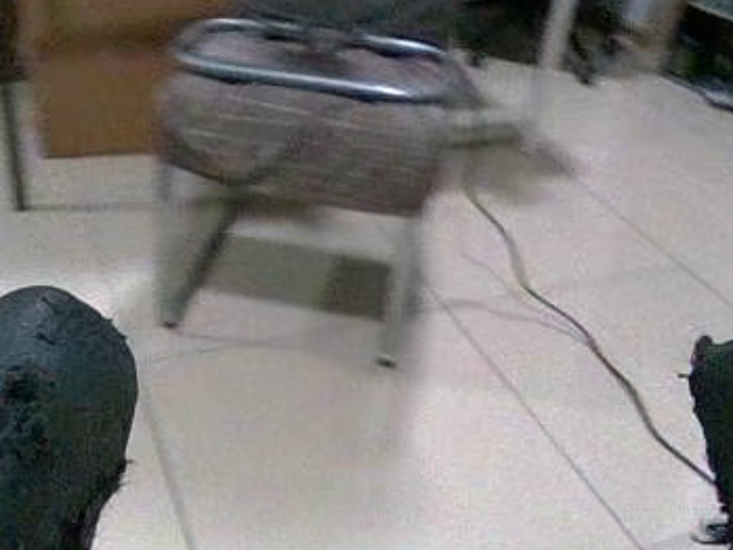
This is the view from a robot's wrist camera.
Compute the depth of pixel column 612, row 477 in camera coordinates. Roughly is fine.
46 inches.
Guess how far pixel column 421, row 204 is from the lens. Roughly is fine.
43 inches.
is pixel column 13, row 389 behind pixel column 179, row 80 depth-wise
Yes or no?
No.
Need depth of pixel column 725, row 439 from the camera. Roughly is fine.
4 inches.
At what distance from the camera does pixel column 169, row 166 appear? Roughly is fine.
45 inches.
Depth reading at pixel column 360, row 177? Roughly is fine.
43 inches.
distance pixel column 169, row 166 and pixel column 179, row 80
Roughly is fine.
5 inches.
